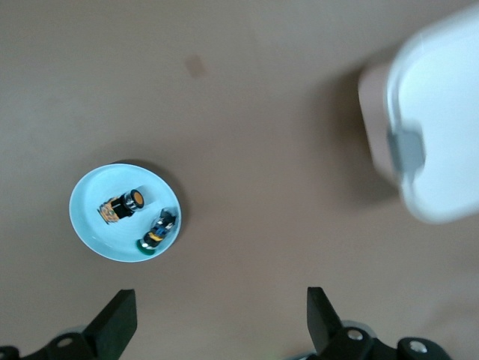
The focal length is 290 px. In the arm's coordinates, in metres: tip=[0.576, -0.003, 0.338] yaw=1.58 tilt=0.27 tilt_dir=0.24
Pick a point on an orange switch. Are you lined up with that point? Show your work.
Orange switch: at (124, 206)
Going straight down, the gripper lands at: (222, 150)
Error right in the picture ≈ -0.165 m
Error up in the picture ≈ -0.080 m
Picture right, in the arm's axes = (cos(yaw), sin(yaw)) = (cos(1.58), sin(1.58)) = (-0.009, 1.000)
Picture up, in the arm's axes = (-sin(yaw), cos(yaw)) = (-1.000, -0.009)
Move = error right * picture right + error up * picture up = -0.165 * (-0.009, 1.000) + (-0.080) * (-1.000, -0.009) = (0.081, -0.164) m
Target = tip + move = (0.576, -0.003) + (0.081, -0.164) = (0.657, -0.167) m
Length of the move = sqrt(0.081^2 + (-0.164)^2) = 0.183 m
Lined up (within 0.02 m)? 0.183 >= 0.02, so no
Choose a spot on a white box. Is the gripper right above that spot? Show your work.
White box: at (441, 112)
Going straight down, the gripper lands at: (222, 150)
Error right in the picture ≈ 0.261 m
Error up in the picture ≈ 0.073 m
Picture right, in the arm's axes = (cos(yaw), sin(yaw)) = (cos(1.58), sin(1.58)) = (-0.009, 1.000)
Picture up, in the arm's axes = (-sin(yaw), cos(yaw)) = (-1.000, -0.009)
Move = error right * picture right + error up * picture up = 0.261 * (-0.009, 1.000) + 0.073 * (-1.000, -0.009) = (-0.075, 0.260) m
Target = tip + move = (0.576, -0.003) + (-0.075, 0.260) = (0.501, 0.257) m
Length of the move = sqrt((-0.075)^2 + 0.260^2) = 0.271 m
Lined up (within 0.02 m)? 0.271 >= 0.02, so no
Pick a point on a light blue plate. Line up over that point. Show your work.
Light blue plate: at (90, 225)
Going straight down, the gripper lands at: (222, 150)
Error right in the picture ≈ -0.242 m
Error up in the picture ≈ -0.127 m
Picture right, in the arm's axes = (cos(yaw), sin(yaw)) = (cos(1.58), sin(1.58)) = (-0.009, 1.000)
Picture up, in the arm's axes = (-sin(yaw), cos(yaw)) = (-1.000, -0.009)
Move = error right * picture right + error up * picture up = -0.242 * (-0.009, 1.000) + (-0.127) * (-1.000, -0.009) = (0.129, -0.241) m
Target = tip + move = (0.576, -0.003) + (0.129, -0.241) = (0.705, -0.244) m
Length of the move = sqrt(0.129^2 + (-0.241)^2) = 0.273 m
Lined up before moving (within 0.02 m)? 0.273 >= 0.02, so no
